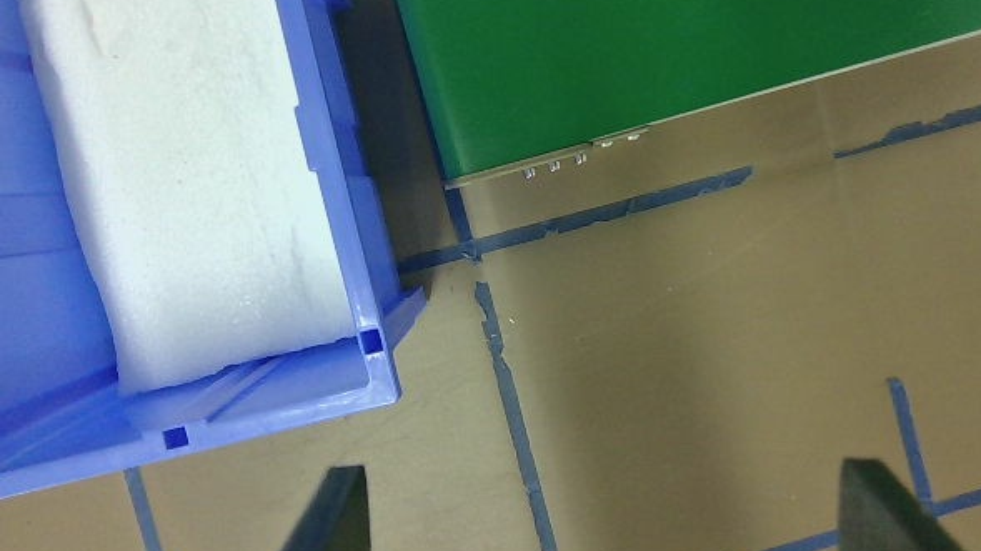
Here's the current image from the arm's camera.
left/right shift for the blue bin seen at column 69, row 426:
Left 26cm
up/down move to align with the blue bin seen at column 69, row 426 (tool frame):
Down 8cm
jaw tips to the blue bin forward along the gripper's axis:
23cm
